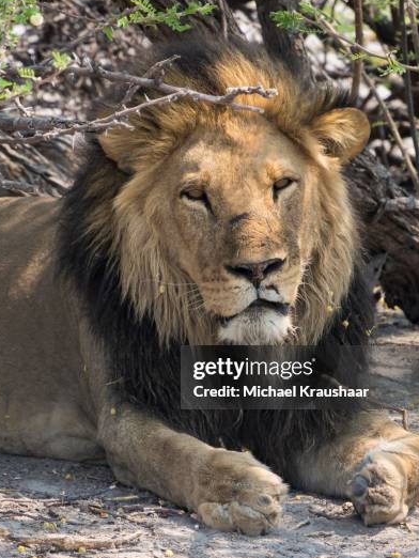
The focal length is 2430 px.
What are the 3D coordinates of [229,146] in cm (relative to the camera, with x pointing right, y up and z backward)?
(7, 44, -808)

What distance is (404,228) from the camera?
12197mm

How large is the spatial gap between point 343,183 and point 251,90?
1738 millimetres

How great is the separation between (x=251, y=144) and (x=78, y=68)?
103 cm

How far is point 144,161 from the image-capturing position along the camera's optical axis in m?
8.40

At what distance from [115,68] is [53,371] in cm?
128

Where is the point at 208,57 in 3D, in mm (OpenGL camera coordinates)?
(-2, 775, -8481)

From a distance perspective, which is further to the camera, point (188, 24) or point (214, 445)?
point (188, 24)

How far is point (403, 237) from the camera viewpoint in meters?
12.3

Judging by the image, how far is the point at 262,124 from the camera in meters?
8.30

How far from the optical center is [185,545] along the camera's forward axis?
7.20 metres

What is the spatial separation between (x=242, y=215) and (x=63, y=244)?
4.33 feet

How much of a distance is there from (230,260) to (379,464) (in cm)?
81

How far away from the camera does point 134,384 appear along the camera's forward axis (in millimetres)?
8634

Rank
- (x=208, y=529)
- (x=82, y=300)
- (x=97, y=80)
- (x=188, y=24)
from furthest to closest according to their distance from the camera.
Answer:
(x=97, y=80)
(x=188, y=24)
(x=82, y=300)
(x=208, y=529)

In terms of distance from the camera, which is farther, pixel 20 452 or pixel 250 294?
pixel 20 452

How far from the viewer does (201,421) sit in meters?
8.64

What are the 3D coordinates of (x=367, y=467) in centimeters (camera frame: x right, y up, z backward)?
(50, -60, -768)

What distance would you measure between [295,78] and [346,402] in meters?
1.18

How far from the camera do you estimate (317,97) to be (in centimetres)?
858

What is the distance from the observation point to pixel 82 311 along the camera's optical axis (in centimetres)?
907

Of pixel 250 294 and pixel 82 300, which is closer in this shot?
pixel 250 294

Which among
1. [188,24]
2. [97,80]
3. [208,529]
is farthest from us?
[97,80]
